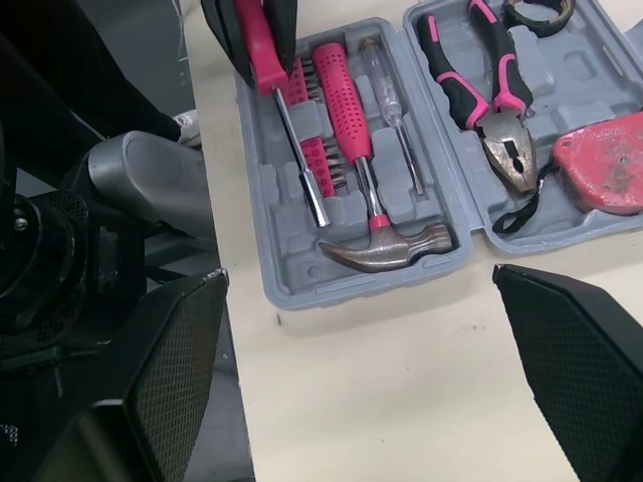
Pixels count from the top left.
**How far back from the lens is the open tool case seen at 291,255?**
0.242 m

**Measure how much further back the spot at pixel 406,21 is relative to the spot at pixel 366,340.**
0.060 m

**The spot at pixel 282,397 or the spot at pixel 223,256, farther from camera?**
the spot at pixel 223,256

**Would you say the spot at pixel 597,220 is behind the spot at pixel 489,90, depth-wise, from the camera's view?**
no

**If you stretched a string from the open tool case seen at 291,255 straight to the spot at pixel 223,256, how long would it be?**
0.049 m

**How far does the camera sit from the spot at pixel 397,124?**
0.257 m

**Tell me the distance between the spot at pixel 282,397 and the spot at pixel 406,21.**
0.266 m

